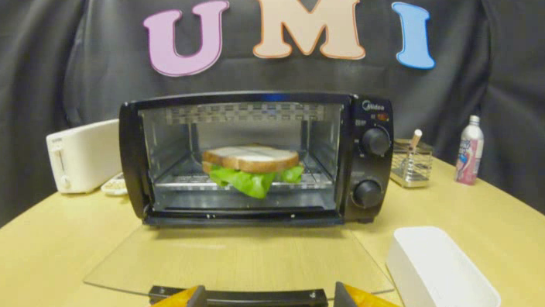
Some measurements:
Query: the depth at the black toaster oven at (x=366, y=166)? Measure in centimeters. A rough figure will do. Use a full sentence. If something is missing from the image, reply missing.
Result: The camera is separated from the black toaster oven at (x=366, y=166) by 31 centimetres.
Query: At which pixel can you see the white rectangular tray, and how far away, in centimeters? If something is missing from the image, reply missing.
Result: (x=440, y=274), 16 centimetres
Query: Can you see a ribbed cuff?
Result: no
